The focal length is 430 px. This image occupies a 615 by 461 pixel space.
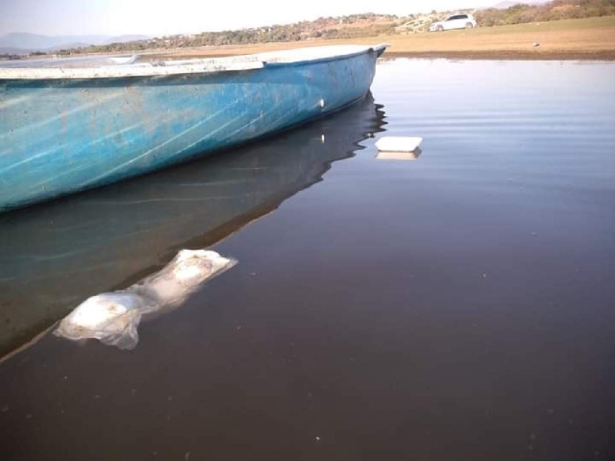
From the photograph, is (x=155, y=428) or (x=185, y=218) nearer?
(x=155, y=428)

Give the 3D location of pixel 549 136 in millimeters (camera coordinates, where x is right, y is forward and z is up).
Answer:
(3099, 5500, 1201)

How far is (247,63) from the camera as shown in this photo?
17.1 ft

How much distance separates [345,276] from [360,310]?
0.39 m

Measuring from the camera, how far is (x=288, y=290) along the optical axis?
105 inches

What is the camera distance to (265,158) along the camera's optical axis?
566 cm

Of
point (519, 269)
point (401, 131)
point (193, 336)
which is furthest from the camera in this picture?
point (401, 131)

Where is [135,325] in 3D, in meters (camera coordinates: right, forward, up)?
(-0.97, 2.41, -0.53)

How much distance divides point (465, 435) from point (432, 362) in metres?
0.40

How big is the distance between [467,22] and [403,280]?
35.4 metres

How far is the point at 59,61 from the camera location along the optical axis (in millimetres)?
8727

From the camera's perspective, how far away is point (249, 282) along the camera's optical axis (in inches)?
109

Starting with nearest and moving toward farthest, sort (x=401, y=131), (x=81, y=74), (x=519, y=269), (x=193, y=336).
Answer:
1. (x=193, y=336)
2. (x=519, y=269)
3. (x=81, y=74)
4. (x=401, y=131)

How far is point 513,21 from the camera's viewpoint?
32344 mm

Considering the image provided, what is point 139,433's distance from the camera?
1.74m

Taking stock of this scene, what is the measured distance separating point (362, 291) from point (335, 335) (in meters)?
0.45

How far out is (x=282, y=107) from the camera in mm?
6176

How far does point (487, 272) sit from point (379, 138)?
3.77 metres

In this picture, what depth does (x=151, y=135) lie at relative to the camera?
15.3 feet

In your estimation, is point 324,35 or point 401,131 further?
point 324,35

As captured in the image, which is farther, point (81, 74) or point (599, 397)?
point (81, 74)

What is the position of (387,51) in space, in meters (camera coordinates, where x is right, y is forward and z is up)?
(4.40, 23.52, 9.82)

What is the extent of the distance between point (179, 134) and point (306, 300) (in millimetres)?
3136
